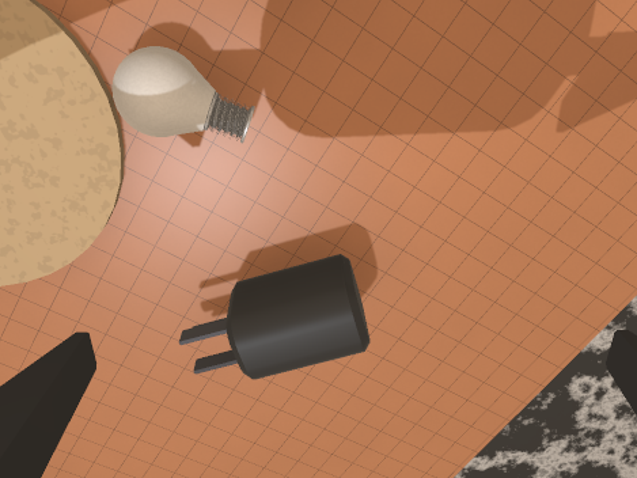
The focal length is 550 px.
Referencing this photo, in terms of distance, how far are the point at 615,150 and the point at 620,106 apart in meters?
0.01

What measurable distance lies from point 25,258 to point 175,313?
5.4cm

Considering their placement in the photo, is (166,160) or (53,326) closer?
(166,160)

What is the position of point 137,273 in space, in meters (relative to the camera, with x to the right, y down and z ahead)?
(-0.065, 0.012, 0.198)

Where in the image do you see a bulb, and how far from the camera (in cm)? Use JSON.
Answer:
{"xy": [173, 97], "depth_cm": 14.8}

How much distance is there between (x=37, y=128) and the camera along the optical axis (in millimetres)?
169

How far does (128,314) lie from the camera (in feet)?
0.67

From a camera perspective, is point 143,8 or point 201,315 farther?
point 201,315

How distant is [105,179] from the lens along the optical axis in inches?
6.98

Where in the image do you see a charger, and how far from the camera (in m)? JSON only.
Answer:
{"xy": [288, 321], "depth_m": 0.170}

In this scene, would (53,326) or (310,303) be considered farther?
(53,326)

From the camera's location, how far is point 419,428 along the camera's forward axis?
237 mm

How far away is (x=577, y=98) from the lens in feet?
0.58

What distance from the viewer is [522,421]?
4.802 feet

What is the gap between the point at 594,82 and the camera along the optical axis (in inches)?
6.86

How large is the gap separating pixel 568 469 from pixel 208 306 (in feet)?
5.45

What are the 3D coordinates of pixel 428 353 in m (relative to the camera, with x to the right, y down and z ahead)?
(0.044, 0.046, 0.220)

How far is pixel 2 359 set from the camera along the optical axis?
0.21 m

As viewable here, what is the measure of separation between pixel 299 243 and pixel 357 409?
0.268 feet
